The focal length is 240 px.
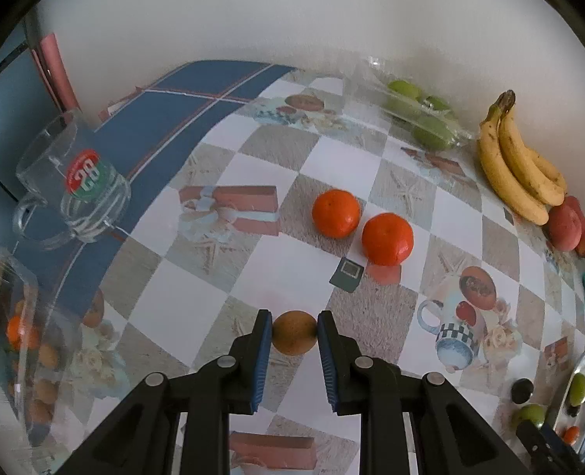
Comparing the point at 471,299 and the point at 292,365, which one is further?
the point at 471,299

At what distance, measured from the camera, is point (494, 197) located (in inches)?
8.76

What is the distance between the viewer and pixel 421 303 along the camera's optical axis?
0.535 ft

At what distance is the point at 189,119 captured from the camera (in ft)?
0.87

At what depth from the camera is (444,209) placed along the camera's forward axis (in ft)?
0.67

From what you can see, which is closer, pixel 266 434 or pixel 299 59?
pixel 266 434

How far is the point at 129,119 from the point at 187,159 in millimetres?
190

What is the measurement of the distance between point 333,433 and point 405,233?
0.15m

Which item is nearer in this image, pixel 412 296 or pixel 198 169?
pixel 412 296

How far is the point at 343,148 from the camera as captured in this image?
0.23 metres

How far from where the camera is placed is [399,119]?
0.857ft

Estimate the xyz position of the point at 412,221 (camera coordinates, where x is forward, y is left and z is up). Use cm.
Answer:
(19.6, -10.8, 1.6)

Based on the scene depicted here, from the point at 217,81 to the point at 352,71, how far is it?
213mm

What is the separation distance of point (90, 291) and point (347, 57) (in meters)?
0.45

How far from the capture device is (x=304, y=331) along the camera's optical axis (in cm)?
11.4

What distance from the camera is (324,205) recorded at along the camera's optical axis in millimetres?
169

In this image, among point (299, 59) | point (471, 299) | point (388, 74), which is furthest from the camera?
point (299, 59)

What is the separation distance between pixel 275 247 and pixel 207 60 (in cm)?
46.6

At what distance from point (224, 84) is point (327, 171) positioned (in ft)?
0.82

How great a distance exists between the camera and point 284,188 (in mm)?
206

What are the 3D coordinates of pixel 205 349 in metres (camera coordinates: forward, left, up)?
(0.144, 0.060, -0.076)

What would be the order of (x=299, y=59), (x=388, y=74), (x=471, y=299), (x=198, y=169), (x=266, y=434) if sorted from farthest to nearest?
(x=299, y=59) > (x=388, y=74) > (x=198, y=169) > (x=471, y=299) > (x=266, y=434)

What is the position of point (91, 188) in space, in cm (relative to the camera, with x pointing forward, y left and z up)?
(14.6, 16.8, 4.5)
